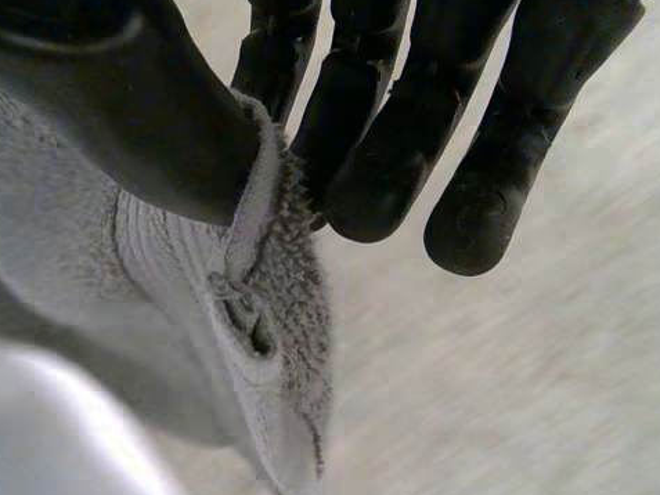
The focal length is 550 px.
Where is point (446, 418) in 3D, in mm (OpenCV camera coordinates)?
(112, 166, 529)

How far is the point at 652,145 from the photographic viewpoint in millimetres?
546

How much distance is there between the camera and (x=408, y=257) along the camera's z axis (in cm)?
57.5

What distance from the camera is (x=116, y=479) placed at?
499 mm

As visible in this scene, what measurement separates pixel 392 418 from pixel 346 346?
8.5 centimetres

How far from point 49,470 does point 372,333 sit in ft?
1.06

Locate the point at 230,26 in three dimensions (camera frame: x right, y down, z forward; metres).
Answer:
(-0.127, -0.280, 0.700)

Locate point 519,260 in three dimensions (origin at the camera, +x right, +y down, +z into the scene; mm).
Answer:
(186, 14, 548)

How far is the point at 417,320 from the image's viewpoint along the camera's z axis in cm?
55.7

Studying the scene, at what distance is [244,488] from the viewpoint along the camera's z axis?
0.56 m

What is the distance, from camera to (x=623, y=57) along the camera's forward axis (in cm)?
57.3

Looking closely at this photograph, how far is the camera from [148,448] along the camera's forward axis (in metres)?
0.58

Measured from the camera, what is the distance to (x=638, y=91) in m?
0.56

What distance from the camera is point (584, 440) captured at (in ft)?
1.63

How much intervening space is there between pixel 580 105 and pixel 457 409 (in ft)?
1.08

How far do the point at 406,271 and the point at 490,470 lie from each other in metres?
0.21

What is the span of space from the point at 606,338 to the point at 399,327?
0.625ft

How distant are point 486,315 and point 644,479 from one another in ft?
0.63
